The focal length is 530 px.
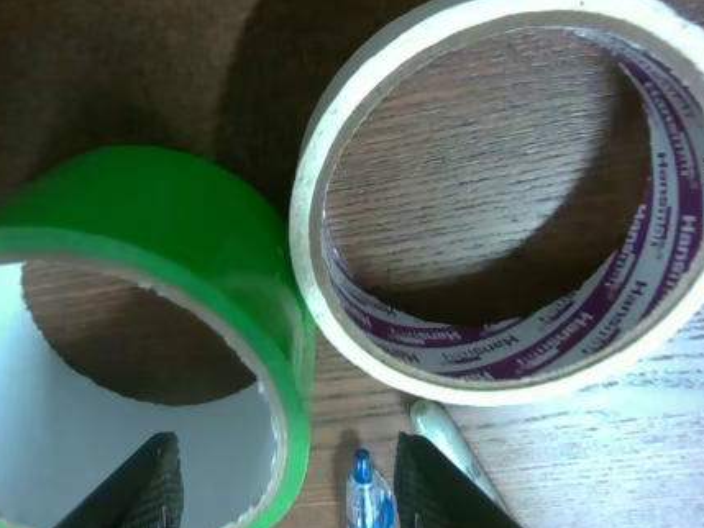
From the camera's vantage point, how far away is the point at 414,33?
95 mm

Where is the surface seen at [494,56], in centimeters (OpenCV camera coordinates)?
(3.1, -4.5, 11.9)

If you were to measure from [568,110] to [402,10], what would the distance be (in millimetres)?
44

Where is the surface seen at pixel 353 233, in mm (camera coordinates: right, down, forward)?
(0, -8, 138)

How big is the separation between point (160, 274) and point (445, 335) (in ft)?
0.278

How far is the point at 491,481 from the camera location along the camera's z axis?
181 millimetres

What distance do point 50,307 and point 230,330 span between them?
0.279 ft

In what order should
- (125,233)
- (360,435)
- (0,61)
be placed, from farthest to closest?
1. (360,435)
2. (0,61)
3. (125,233)

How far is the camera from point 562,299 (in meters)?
0.147

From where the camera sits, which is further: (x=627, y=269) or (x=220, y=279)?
(x=627, y=269)

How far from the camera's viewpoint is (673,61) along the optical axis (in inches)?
4.00

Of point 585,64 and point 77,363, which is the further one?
point 77,363

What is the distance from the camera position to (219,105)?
12.1 cm

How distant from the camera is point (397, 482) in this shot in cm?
9.5

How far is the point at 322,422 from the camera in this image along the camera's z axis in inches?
6.58

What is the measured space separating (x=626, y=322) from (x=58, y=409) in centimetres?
14.8

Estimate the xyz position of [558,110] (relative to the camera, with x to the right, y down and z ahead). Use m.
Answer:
(0.046, -0.035, 0.126)

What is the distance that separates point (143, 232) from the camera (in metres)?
0.088

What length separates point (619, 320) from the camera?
0.131 meters

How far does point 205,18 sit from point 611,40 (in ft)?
0.269

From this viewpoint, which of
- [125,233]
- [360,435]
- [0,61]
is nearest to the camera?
[125,233]

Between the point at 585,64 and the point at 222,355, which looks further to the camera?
the point at 222,355
